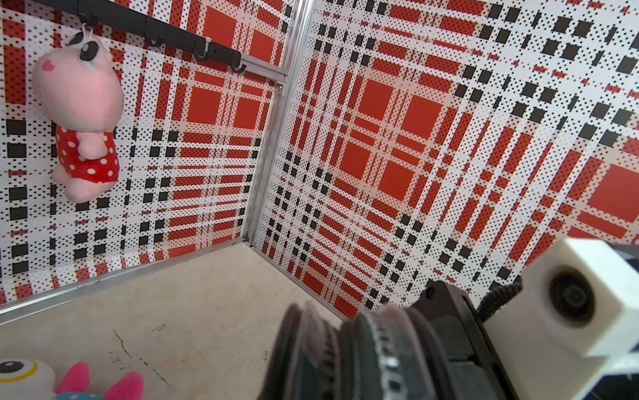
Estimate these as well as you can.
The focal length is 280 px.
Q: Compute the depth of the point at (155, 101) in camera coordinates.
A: 0.550 m
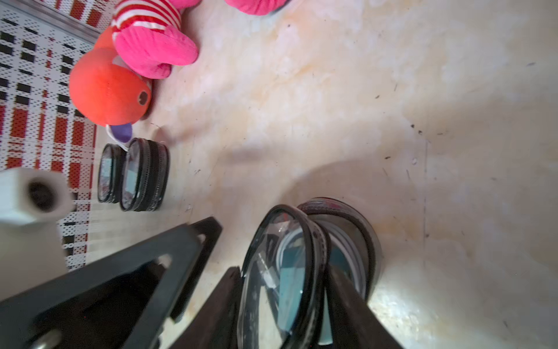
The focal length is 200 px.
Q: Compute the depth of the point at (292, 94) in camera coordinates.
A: 0.180 m
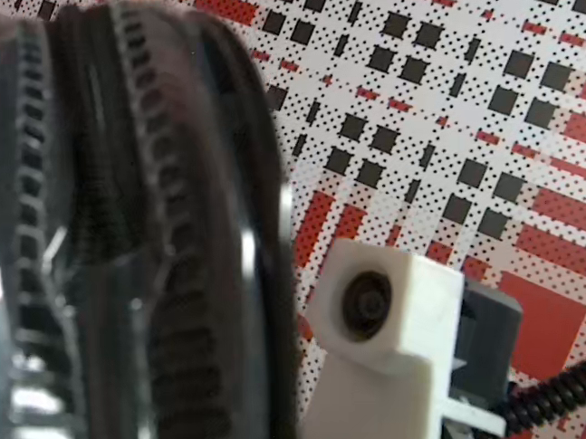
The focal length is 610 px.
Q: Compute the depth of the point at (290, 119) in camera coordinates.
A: 0.643 m
